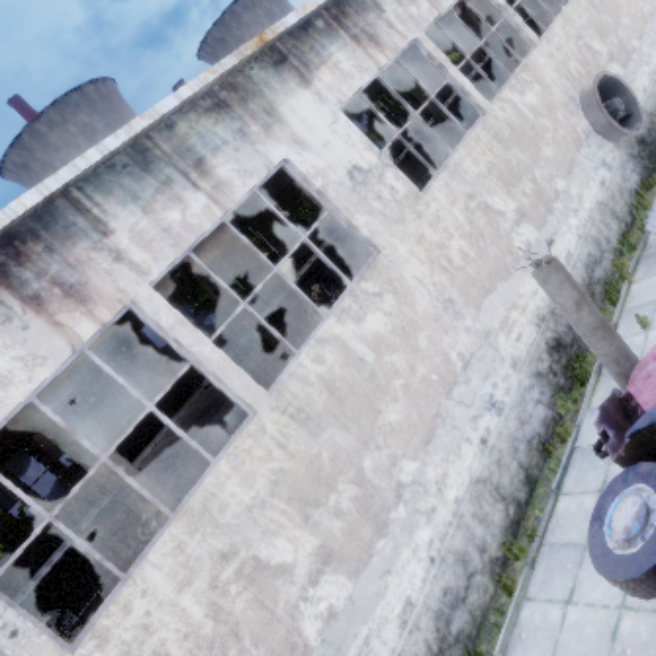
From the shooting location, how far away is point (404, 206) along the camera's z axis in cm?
1301

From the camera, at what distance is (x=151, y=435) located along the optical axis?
2772 centimetres

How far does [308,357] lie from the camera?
36.3 ft

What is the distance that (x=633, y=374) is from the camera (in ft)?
24.6

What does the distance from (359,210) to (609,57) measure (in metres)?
12.8

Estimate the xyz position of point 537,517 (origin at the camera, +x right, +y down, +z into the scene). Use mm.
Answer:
(3971, 3457, 12046)

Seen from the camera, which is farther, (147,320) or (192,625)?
(147,320)

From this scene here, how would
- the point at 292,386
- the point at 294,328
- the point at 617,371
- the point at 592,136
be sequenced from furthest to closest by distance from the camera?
the point at 294,328, the point at 592,136, the point at 292,386, the point at 617,371

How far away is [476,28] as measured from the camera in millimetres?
41686

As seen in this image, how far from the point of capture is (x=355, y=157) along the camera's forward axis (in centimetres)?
1273

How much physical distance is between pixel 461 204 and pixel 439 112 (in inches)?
1015

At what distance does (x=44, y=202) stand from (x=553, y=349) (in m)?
10.6

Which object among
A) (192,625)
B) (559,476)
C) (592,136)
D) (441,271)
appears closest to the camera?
(192,625)

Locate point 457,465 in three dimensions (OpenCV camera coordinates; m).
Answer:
(2.45, 2.45, 11.93)

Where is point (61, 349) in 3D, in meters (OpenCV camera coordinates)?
(-3.69, 0.21, 9.31)

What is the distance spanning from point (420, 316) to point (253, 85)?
5.64m

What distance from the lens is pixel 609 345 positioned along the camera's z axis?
25.1ft

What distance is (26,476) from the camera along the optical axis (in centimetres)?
8477

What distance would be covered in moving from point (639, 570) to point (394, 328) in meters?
6.68

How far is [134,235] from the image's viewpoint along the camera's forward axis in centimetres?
1017

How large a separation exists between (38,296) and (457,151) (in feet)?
31.1

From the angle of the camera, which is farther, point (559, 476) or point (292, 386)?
point (559, 476)

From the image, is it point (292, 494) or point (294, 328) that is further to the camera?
point (294, 328)
